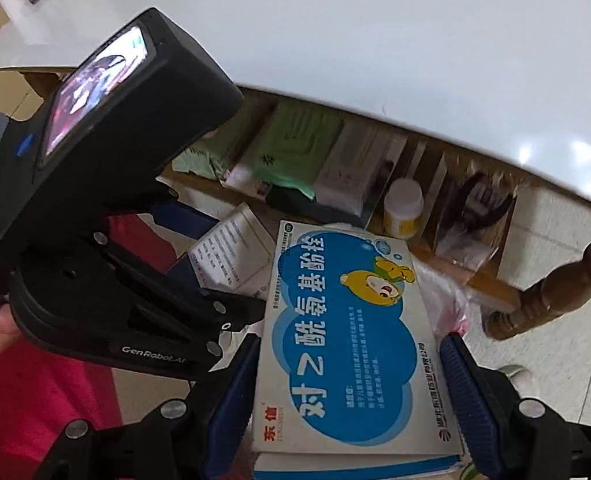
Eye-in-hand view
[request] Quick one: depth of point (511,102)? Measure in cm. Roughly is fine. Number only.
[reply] 12
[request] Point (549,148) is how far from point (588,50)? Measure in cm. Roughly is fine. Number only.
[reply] 9
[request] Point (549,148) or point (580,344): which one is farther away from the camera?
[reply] point (580,344)
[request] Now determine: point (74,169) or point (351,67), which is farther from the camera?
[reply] point (351,67)
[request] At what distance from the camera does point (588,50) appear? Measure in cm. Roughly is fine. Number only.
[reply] 13
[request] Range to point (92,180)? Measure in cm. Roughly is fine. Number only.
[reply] 9
